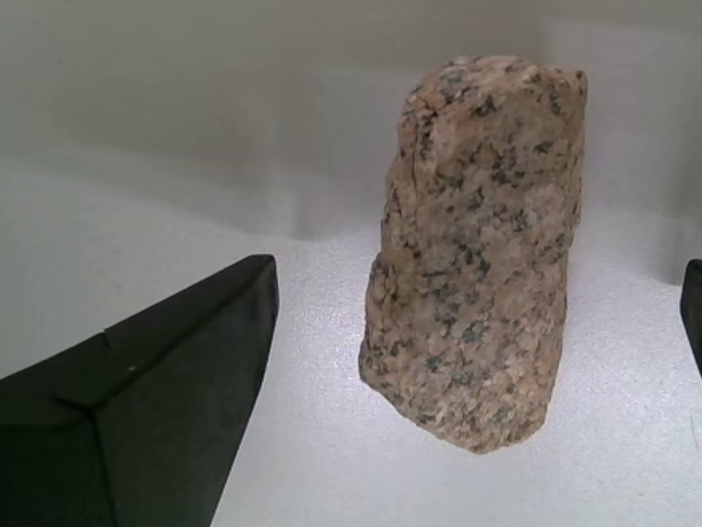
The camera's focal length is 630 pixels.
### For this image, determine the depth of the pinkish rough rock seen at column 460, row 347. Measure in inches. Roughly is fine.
3 inches

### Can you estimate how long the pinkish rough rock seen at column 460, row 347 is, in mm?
55 millimetres

